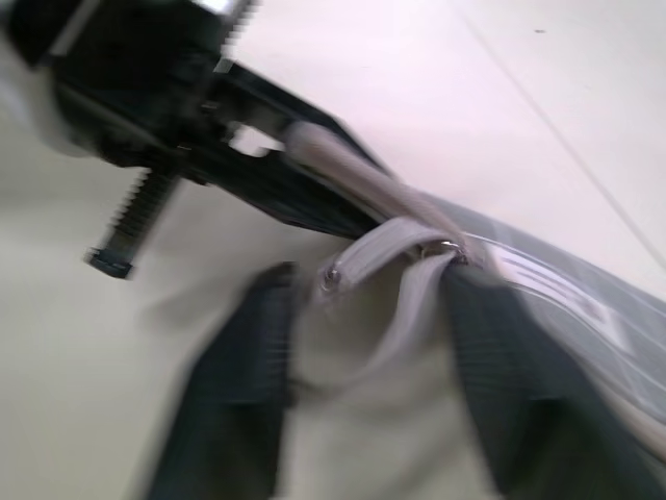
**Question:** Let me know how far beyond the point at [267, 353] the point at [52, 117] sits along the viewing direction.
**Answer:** Approximately 43 millimeters

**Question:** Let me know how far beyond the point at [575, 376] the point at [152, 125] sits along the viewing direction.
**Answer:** Approximately 44 millimeters

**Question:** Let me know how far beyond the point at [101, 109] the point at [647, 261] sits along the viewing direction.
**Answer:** Approximately 126 millimeters

